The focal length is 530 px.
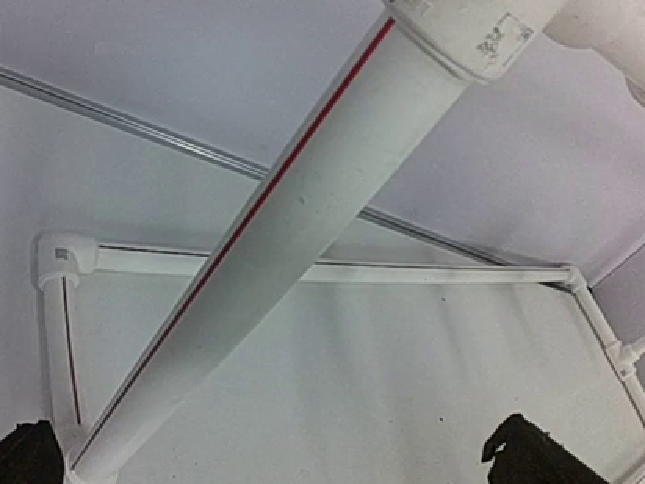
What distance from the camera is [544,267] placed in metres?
0.92

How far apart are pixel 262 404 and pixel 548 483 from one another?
15.10 inches

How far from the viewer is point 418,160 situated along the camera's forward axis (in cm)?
70.2

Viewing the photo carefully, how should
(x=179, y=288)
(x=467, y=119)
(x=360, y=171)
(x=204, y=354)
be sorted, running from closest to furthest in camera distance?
(x=360, y=171) < (x=204, y=354) < (x=179, y=288) < (x=467, y=119)

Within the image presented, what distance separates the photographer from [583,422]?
68.5 cm

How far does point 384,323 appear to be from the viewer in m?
0.59

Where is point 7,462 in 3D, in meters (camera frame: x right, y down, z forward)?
(-0.050, 0.038, 0.072)

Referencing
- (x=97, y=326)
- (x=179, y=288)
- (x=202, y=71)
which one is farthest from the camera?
(x=202, y=71)

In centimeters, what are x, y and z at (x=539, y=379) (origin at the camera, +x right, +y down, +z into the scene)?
(30.0, 19.4, 68.6)

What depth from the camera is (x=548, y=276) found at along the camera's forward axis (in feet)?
2.84

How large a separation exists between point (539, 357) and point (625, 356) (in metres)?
0.23

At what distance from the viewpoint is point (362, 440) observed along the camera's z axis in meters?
0.47

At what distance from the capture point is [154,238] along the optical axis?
489 mm

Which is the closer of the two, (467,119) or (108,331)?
(108,331)

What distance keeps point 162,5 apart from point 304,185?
46.7 centimetres

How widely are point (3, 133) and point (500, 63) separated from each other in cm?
50.3

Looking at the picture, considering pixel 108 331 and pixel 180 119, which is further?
pixel 180 119

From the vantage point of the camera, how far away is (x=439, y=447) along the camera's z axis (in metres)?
0.52

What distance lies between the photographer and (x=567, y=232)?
0.86 m

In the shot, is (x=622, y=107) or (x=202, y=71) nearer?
(x=202, y=71)

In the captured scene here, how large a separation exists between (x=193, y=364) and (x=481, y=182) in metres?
0.64

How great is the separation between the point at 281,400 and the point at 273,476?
7.3 cm

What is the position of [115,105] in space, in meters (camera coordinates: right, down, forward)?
(-0.245, -0.159, 0.582)
